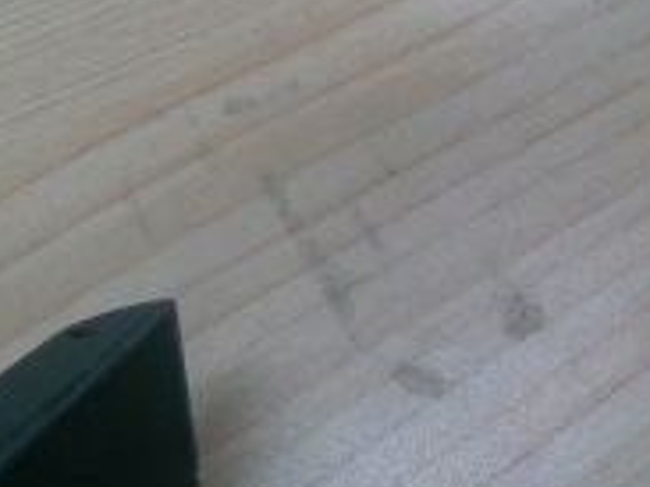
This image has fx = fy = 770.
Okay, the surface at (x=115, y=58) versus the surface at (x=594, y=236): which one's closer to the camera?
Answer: The surface at (x=594, y=236)
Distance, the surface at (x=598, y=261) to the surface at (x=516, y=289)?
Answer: About 1.3 cm
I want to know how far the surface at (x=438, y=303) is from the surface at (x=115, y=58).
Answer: About 7.2 cm
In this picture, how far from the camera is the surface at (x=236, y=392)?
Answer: About 11.3 cm
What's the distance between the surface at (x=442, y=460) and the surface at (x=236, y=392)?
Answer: About 3.1 cm
